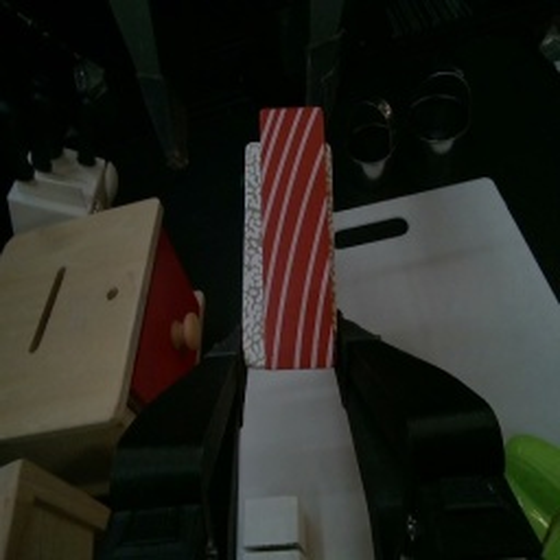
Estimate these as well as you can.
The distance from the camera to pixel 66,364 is 19.5 centimeters.
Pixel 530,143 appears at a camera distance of 33.8 centimeters.
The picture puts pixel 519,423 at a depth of 22.4 centimeters.
